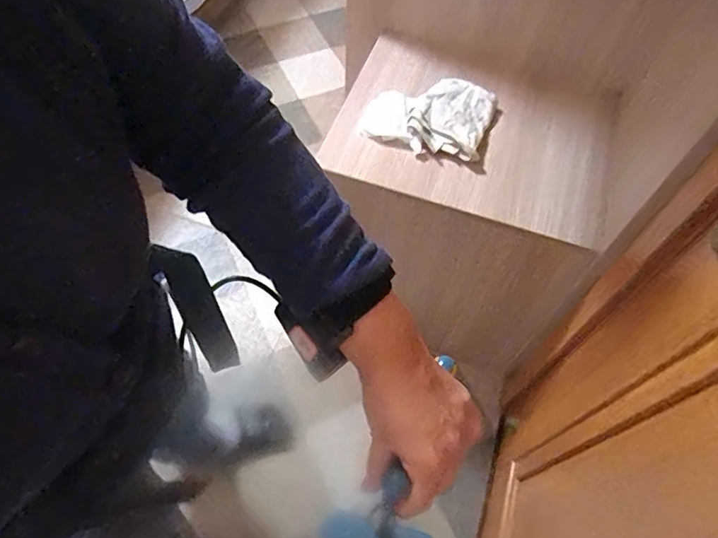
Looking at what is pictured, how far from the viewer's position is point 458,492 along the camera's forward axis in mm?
1184

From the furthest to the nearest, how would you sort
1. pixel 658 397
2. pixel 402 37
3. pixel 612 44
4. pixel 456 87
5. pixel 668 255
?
1. pixel 402 37
2. pixel 456 87
3. pixel 612 44
4. pixel 668 255
5. pixel 658 397

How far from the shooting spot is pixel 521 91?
3.290 feet

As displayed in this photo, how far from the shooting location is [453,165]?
2.959 feet

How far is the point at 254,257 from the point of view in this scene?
377 millimetres

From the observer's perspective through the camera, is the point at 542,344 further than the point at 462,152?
Yes

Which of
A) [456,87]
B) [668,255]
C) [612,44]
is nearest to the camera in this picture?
[668,255]

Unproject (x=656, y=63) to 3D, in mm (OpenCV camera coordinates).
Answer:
(446, -308, 766)

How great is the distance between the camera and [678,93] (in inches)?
29.92

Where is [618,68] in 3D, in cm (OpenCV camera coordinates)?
(42.2, -32.6, 83.4)

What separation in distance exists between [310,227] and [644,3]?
2.257 ft

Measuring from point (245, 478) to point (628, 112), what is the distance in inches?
43.12

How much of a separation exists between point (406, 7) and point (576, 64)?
36.2 centimetres

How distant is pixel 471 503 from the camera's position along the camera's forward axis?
1.163 metres

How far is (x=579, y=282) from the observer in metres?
0.907

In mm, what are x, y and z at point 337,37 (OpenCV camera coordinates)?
(-80, -884, 1970)

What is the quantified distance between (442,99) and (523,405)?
62.5cm

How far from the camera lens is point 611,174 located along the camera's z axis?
0.920 meters

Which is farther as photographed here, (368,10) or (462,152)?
(368,10)

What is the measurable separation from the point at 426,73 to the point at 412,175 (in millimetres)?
247

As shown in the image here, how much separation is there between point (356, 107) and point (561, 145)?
1.307 ft

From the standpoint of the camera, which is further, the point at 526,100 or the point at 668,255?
the point at 526,100

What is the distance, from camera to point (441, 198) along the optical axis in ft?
2.896
